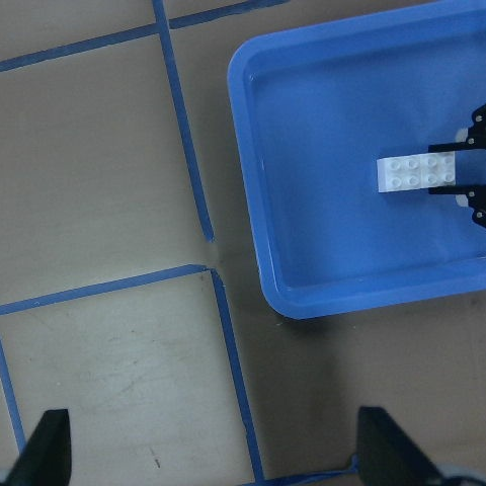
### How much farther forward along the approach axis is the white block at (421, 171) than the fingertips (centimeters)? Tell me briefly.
28.9 centimeters.

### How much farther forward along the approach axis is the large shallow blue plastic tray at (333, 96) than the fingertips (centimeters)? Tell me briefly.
31.4 centimeters.

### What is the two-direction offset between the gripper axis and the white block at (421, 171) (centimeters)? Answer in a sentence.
Move 21.4 centimeters to the right and 9.6 centimeters up.

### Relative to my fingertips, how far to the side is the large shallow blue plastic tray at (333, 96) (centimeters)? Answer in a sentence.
I'd say 13.7 centimeters to the right.

